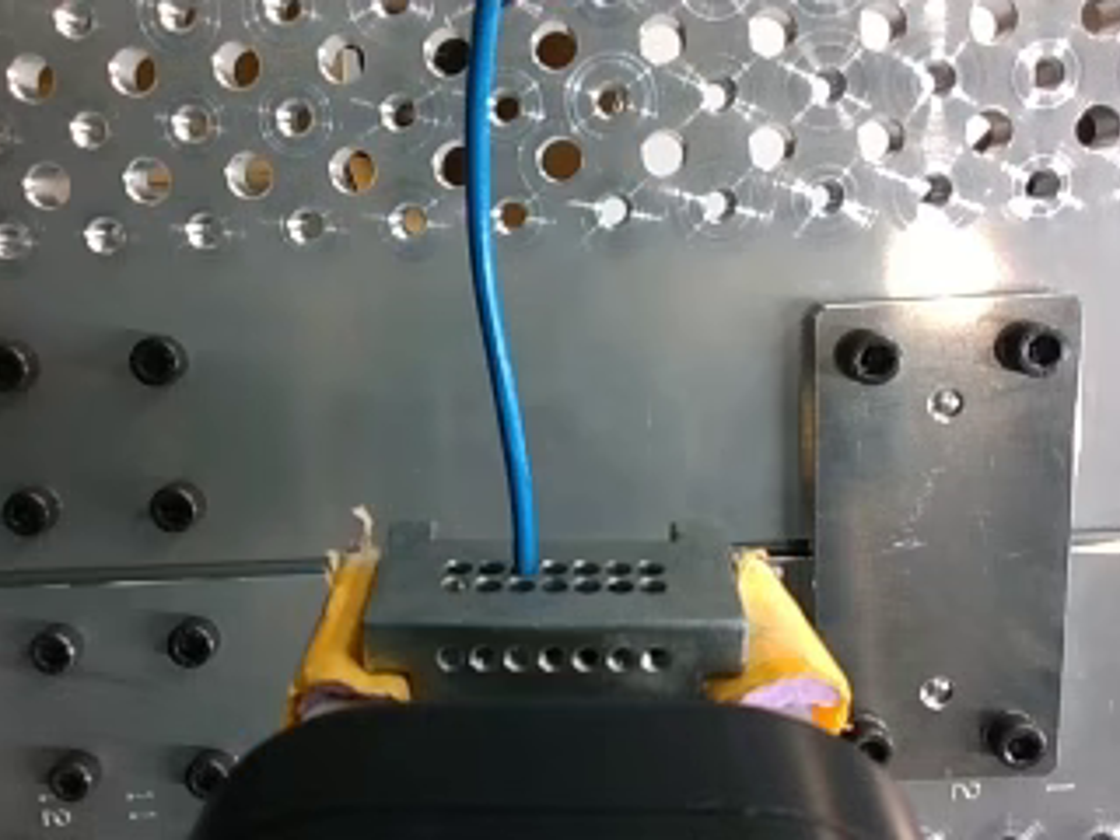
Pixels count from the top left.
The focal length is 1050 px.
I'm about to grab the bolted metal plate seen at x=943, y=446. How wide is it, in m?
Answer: 0.05
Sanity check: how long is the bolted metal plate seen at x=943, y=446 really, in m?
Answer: 0.10
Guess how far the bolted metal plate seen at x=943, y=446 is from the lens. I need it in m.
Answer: 0.21
